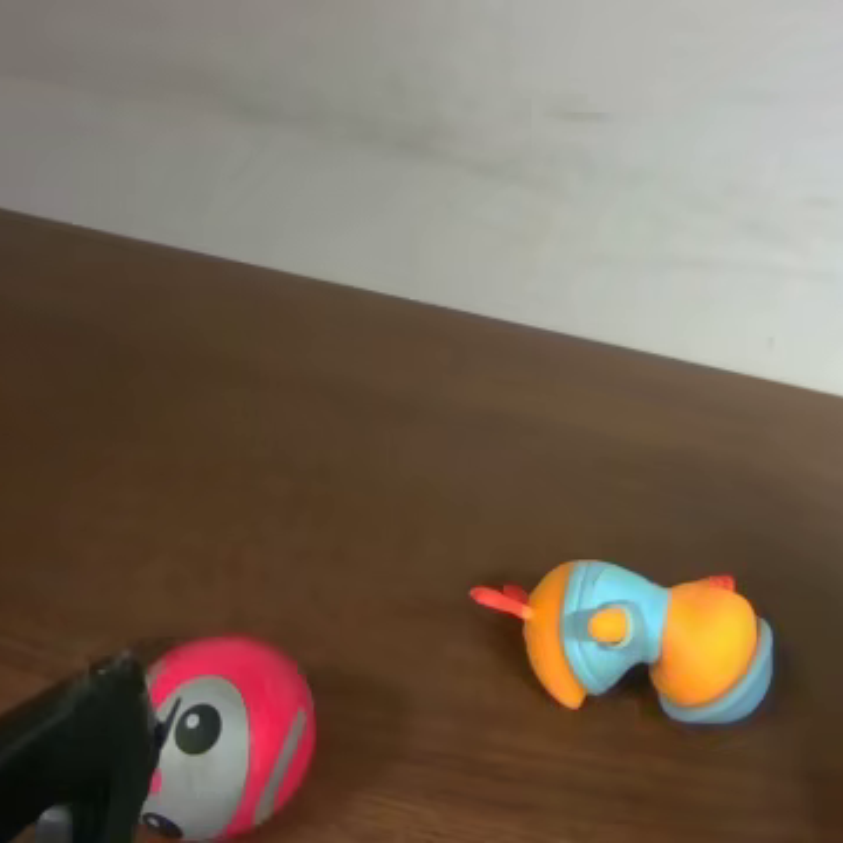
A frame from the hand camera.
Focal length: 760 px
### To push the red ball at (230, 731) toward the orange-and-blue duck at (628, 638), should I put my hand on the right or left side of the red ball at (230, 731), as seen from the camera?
left

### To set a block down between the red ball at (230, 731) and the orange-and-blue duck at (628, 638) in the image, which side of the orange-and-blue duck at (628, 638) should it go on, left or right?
left

